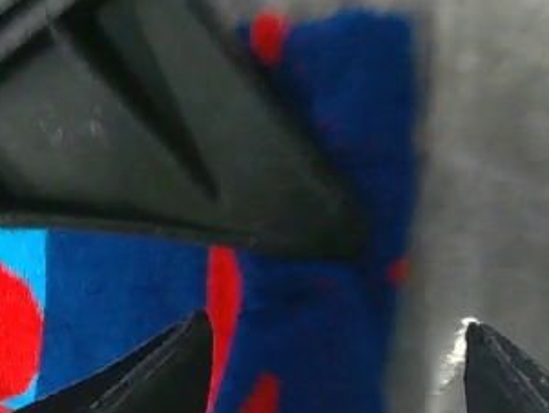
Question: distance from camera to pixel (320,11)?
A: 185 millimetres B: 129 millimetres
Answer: A

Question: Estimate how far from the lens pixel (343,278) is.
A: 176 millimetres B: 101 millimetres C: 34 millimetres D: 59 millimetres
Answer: A

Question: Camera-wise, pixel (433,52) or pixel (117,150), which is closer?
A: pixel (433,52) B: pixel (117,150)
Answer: B

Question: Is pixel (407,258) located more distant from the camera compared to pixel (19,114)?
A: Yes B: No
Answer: A

